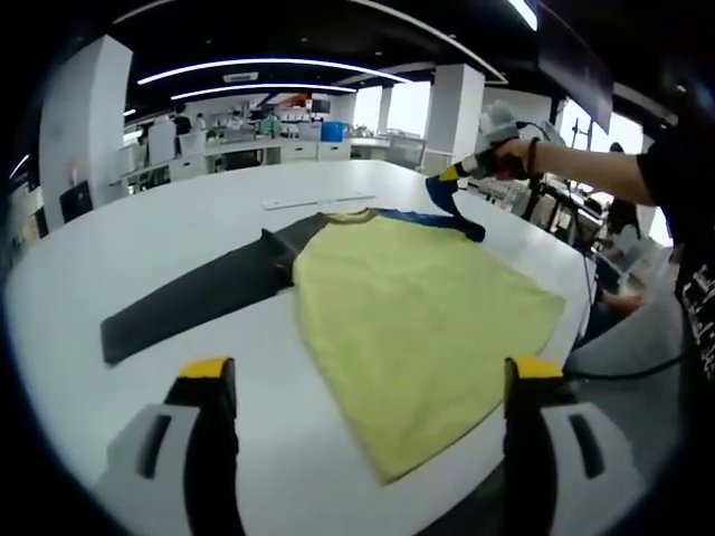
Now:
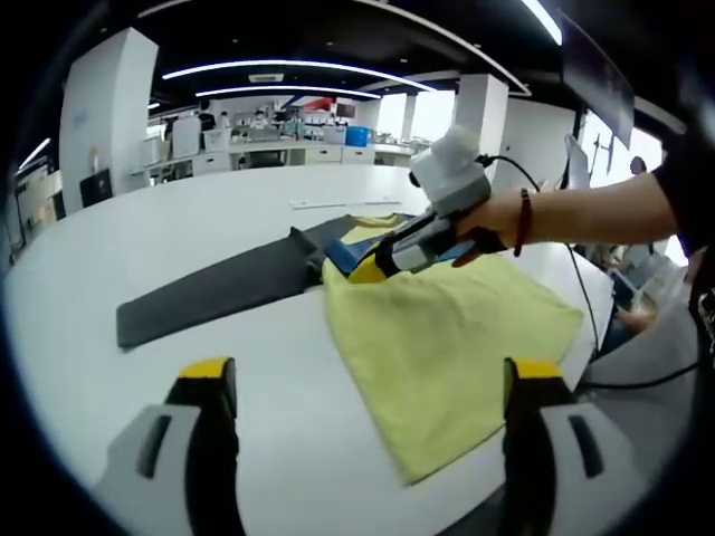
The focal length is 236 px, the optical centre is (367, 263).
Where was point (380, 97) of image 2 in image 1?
[355, 91]
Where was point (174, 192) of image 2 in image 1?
[151, 200]
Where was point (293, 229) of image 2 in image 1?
[264, 231]
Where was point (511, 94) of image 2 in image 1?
[487, 83]
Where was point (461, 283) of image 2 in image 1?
[433, 275]
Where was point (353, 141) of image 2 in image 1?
[329, 136]
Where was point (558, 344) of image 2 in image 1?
[538, 333]
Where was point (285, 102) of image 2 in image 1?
[260, 100]
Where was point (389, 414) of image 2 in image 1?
[361, 415]
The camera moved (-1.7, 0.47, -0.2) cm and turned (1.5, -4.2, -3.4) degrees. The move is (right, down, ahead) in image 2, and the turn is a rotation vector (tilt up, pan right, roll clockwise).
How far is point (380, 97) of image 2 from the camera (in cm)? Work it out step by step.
In image 1: (355, 91)
Lens distortion: too large to triangulate
Estimated depth ≈ 616.2 cm
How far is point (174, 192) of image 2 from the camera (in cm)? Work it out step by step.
In image 1: (151, 200)
Lens distortion: too large to triangulate
Estimated depth ≈ 60.5 cm
